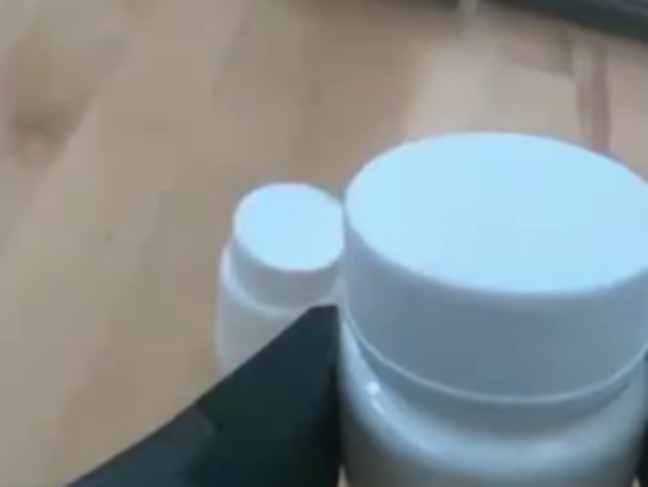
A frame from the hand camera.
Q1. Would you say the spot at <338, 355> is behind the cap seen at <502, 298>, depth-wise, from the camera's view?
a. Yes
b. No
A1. a

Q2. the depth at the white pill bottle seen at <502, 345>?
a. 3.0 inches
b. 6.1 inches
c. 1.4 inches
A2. a

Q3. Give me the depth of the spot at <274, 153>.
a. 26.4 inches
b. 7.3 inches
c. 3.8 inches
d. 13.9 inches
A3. d

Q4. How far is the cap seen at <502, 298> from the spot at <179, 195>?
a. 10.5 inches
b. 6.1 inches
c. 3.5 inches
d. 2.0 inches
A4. a

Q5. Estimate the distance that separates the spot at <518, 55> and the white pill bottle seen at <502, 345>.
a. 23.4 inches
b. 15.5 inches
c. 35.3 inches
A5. b

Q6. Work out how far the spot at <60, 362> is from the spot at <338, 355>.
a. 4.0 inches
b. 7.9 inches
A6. b

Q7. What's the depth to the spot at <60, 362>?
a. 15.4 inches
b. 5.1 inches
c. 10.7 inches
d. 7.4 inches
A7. c

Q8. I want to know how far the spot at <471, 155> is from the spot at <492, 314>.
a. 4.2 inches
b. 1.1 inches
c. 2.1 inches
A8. b

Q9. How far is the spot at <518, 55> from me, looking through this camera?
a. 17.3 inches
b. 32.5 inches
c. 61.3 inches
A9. a

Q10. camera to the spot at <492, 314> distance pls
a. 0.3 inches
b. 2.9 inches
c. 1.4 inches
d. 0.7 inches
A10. b

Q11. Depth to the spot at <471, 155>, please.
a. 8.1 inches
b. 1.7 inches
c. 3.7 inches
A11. c

